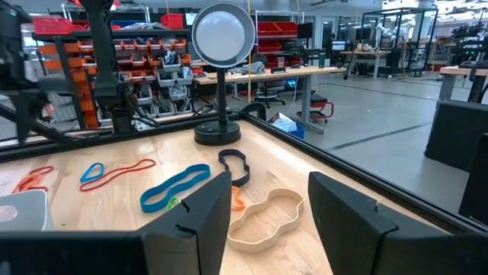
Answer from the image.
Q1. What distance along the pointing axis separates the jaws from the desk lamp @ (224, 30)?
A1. 16.6 inches

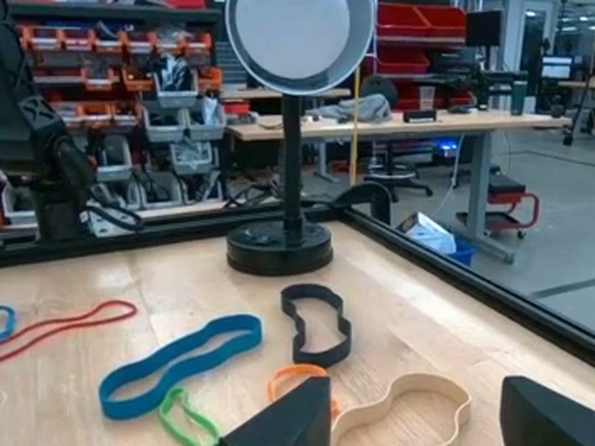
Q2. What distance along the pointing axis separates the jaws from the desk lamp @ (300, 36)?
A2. 16.3 inches

